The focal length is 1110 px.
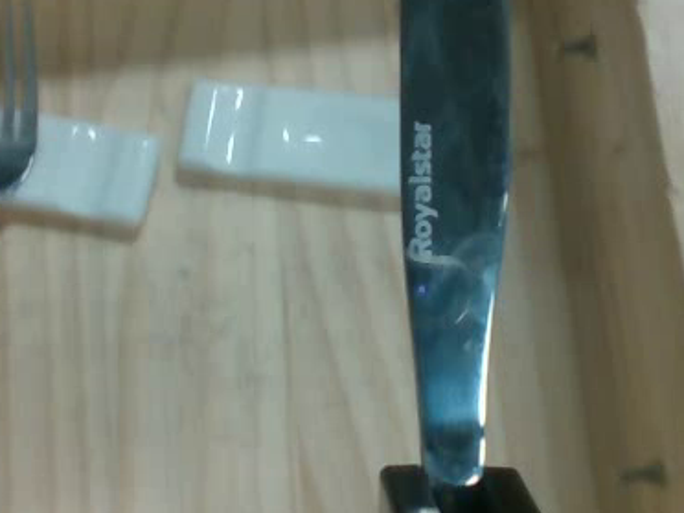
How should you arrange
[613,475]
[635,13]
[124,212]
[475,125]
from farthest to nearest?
[124,212], [613,475], [635,13], [475,125]

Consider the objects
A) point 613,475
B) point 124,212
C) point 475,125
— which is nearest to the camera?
point 475,125

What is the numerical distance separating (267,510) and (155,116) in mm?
147

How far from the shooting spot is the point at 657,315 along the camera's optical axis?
0.311 meters

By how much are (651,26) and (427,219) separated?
0.511 feet

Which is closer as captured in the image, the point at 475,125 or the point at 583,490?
the point at 475,125

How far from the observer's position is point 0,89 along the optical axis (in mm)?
397

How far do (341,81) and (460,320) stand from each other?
241mm

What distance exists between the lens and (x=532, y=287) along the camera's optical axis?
379mm

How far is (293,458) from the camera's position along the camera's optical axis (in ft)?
1.201

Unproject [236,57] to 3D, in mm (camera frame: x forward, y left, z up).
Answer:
(409, 39, 72)

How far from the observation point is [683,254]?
28.6 cm

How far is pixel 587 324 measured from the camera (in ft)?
1.226

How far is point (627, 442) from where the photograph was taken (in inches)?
13.74

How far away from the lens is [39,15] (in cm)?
41.7

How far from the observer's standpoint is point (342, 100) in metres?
0.391

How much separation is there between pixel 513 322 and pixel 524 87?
0.085m

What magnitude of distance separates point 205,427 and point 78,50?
5.88 inches

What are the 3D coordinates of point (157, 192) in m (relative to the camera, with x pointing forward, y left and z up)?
(0.395, 0.066, 0.023)

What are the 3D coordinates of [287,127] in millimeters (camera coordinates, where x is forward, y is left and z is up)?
(390, 19, 45)

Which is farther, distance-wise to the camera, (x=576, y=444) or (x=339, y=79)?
(x=339, y=79)

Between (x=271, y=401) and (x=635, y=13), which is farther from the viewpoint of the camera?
(x=271, y=401)
